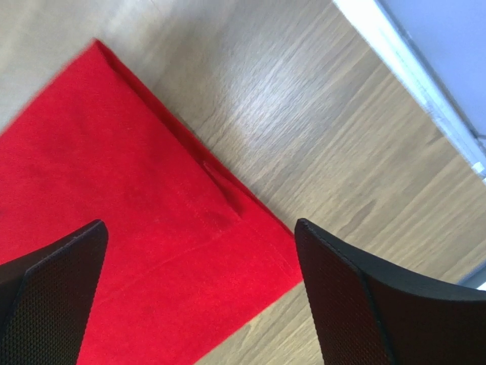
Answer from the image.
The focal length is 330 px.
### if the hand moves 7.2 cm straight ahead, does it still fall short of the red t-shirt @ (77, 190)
no

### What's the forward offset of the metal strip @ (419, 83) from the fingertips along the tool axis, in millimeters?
92 mm

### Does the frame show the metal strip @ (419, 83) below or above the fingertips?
above

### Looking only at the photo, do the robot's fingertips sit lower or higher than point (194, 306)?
higher

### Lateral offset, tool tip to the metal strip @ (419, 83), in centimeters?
right: 13.0 cm

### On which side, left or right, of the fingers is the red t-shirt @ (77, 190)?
left

